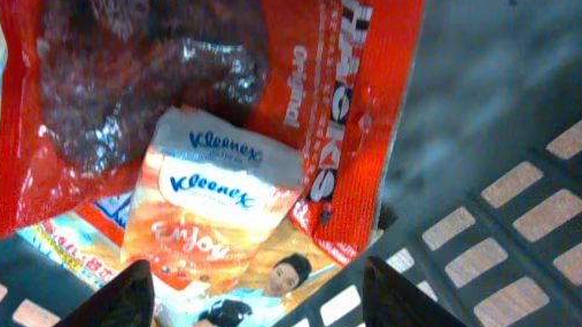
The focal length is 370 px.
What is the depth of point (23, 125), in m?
0.123
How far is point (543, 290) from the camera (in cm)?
14.3
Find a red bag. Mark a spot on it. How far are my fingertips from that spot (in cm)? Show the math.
Where the fingertips would meet: at (256, 278), depth ≈ 9.5 cm
Red bag: at (142, 34), depth ≈ 12.5 cm
Ahead = object depth - fingertip depth = 12.5 - 9.5 = 3.0 cm
Right of the fingertips ≈ -3.9 cm
Down from the fingertips ≈ -7.1 cm
Total distance = sqrt(ahead^2 + right^2 + down^2) = sqrt(3.0^2 + (-3.9)^2 + (-7.1)^2) = 8.6 cm
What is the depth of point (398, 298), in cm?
7.1
